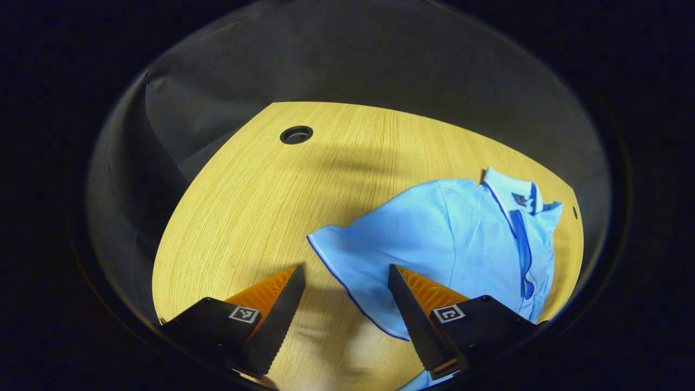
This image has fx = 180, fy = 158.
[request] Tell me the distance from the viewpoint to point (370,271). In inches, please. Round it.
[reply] 6 in
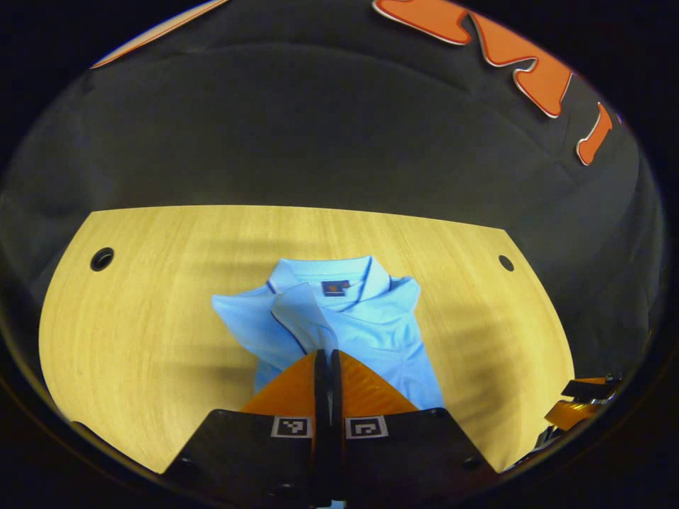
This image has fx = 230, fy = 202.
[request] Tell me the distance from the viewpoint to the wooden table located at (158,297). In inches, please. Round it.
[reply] 9 in
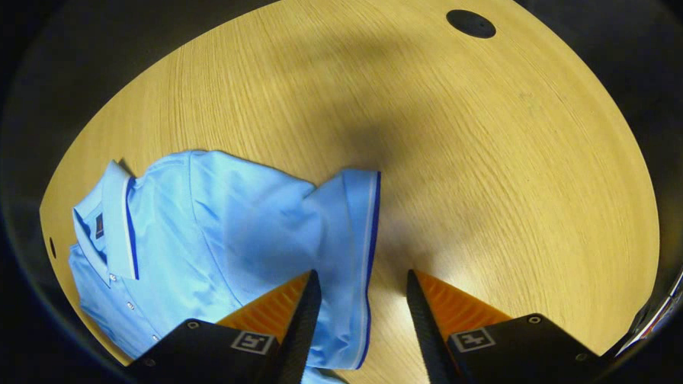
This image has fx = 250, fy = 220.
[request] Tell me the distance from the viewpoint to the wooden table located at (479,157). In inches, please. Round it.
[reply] 6 in
